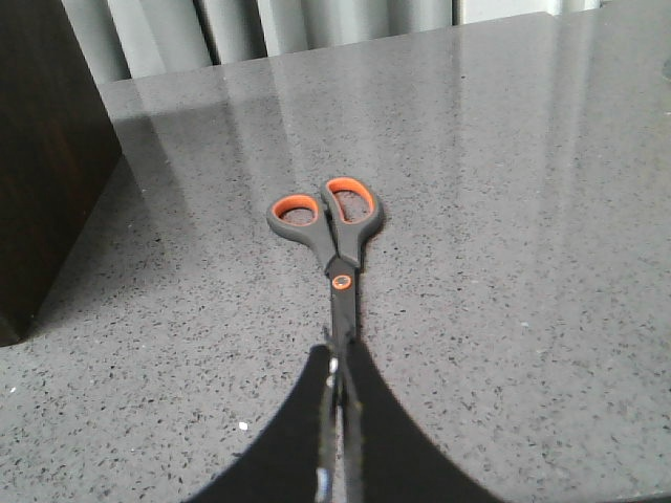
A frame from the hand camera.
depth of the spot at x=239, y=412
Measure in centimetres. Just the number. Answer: 23.7
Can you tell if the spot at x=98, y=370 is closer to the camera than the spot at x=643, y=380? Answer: No
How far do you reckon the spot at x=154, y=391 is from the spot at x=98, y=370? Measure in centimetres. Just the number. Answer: 3.9
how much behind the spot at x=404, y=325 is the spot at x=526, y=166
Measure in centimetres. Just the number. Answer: 11.4
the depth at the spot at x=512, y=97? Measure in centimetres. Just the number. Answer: 48.8
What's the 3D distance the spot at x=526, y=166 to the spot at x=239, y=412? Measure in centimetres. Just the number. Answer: 27.0
